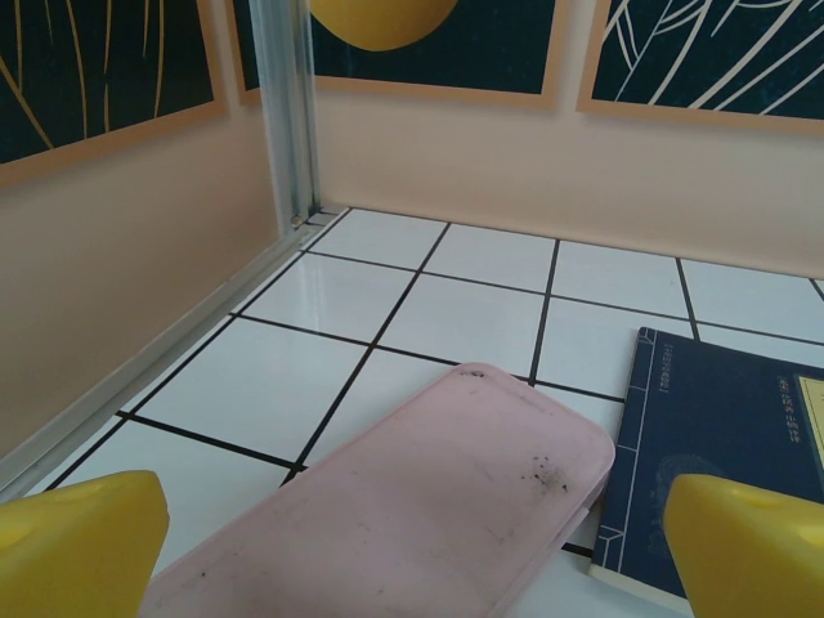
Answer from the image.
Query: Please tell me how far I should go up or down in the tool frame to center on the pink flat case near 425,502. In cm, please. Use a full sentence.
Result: The up/down offset of the pink flat case near 425,502 from the tool axis, in the tool frame, is 8 centimeters down.
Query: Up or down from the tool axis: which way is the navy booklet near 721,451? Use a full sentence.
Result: For pointing at the navy booklet near 721,451, the required vertical shift in gripper coordinates is down.
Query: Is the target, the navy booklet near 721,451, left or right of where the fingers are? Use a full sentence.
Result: With respect to the fingers, the navy booklet near 721,451 is located on the right.
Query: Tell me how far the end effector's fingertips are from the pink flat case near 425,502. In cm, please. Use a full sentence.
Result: The distance separating the pink flat case near 425,502 from the fingertips is 11 centimeters.
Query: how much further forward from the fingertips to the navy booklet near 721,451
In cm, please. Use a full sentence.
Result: The approach depth from the fingertips to the navy booklet near 721,451 is about 12 centimeters.
